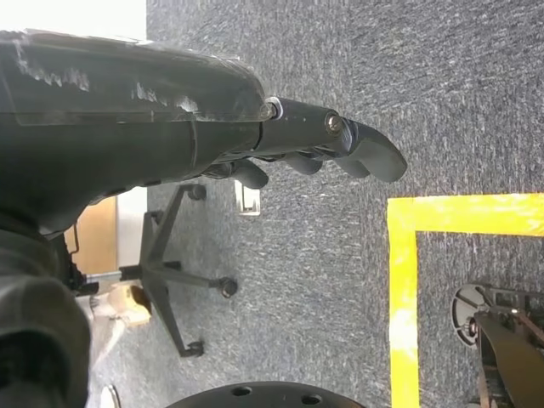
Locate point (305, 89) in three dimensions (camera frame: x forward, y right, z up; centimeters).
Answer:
(67.2, 6.3, 21.1)

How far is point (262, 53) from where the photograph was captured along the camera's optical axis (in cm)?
75.6

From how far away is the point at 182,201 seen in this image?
3.332 feet

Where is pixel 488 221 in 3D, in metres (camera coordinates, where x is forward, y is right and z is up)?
(0.447, 0.277, -0.022)

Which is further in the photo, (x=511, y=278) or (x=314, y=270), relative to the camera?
(x=314, y=270)

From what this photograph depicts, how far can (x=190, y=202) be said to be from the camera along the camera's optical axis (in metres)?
1.00

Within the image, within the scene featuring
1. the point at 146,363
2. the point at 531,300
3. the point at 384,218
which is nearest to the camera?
the point at 531,300

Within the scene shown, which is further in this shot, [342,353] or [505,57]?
[342,353]

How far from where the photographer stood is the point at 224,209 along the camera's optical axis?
891 millimetres

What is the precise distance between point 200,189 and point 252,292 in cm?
30.8

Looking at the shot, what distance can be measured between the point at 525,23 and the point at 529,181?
0.19 meters

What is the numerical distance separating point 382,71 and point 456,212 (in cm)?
24.3

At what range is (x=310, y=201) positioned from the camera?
680 millimetres

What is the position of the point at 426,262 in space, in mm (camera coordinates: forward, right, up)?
(508, 221, -83)

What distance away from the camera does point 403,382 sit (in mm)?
537

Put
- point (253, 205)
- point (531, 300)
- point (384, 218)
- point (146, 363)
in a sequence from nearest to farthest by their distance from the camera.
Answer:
point (531, 300) < point (384, 218) < point (253, 205) < point (146, 363)

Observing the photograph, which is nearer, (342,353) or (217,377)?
(342,353)

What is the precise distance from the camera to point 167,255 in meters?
1.11

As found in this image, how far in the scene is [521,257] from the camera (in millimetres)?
421

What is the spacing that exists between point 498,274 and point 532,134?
6.92 inches

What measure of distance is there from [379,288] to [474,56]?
36.3cm

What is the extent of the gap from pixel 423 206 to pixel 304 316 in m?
0.32

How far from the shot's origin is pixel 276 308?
2.490ft
